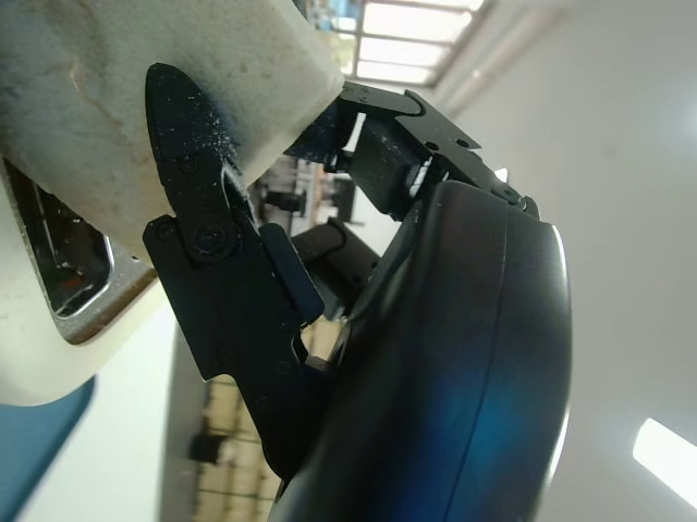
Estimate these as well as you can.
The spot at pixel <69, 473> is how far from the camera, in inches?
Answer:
11.9 in.
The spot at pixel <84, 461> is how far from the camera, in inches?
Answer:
12.7 in.
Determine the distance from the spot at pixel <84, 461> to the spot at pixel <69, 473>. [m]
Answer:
0.020 m.
